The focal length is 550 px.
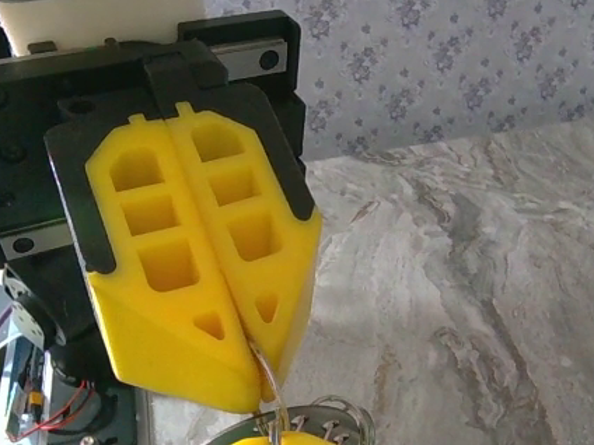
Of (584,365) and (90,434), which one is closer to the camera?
(90,434)

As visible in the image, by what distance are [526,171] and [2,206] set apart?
2.198 ft

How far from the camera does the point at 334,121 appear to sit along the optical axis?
0.762 m

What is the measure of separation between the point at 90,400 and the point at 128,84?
14.77 inches

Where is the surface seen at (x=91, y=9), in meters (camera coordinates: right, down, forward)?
(-0.051, -0.053, 0.137)

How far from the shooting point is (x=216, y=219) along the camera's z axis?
0.113 metres

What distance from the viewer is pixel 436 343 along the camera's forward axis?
0.499 m

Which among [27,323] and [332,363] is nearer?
[27,323]

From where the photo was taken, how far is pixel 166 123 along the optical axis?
12.5 centimetres

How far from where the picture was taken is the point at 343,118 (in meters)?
0.763

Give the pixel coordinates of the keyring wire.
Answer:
(280, 402)

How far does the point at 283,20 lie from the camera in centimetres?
16.3

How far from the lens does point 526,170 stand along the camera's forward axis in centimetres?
70.4

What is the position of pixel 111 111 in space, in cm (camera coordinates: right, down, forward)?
(-4.3, -2.6, 12.7)

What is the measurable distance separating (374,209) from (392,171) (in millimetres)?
81

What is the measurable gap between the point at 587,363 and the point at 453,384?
123 millimetres

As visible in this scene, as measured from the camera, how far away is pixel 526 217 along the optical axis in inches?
24.96

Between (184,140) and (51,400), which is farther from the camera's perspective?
(51,400)
